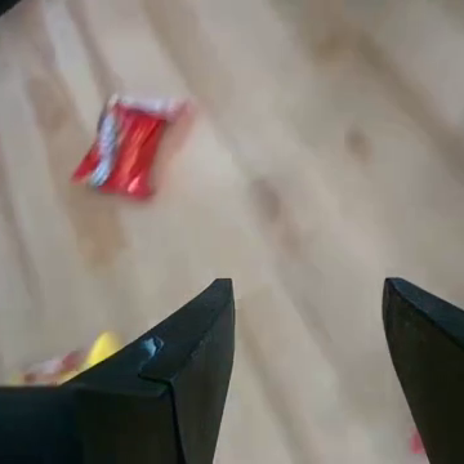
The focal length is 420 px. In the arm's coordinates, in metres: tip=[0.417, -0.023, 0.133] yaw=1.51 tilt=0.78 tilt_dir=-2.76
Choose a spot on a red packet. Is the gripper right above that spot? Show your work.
Red packet: at (115, 169)
Going straight down, the gripper lands at: (395, 340)
Gap right in the image ≈ -0.185 m
Gap up in the image ≈ 0.123 m
Image right, in the arm's axes = (cos(yaw), sin(yaw)) = (cos(1.51), sin(1.51)) = (0.061, 0.998)
Image up, in the arm's axes = (-sin(yaw), cos(yaw)) = (-0.998, 0.061)
Move = gap right · image right + gap up · image up = -0.185 · (0.061, 0.998) + 0.123 · (-0.998, 0.061) = (-0.134, -0.177) m
Goal = tip + move = (0.417, -0.023) + (-0.134, -0.177) = (0.283, -0.200) m
Distance to move = √((-0.134)² + (-0.177)²) = 0.222 m
Lined up (within 0.02 m)? 0.222 ≥ 0.02, so no
